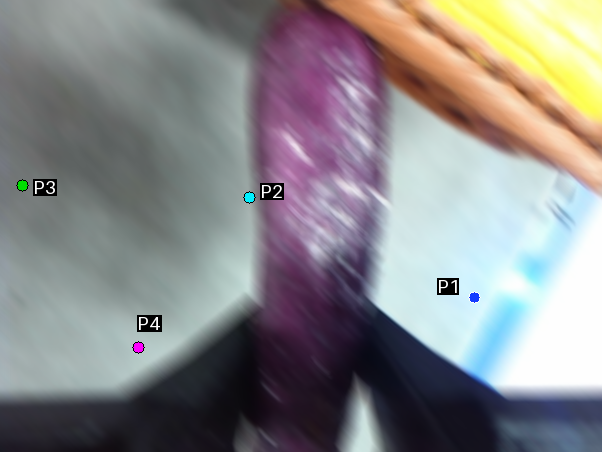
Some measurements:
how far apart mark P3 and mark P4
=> approx. 117 millimeters
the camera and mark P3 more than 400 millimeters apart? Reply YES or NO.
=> NO
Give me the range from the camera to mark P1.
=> approx. 285 millimeters
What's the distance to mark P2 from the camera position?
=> approx. 268 millimeters
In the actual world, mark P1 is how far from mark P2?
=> approx. 162 millimeters
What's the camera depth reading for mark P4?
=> approx. 254 millimeters
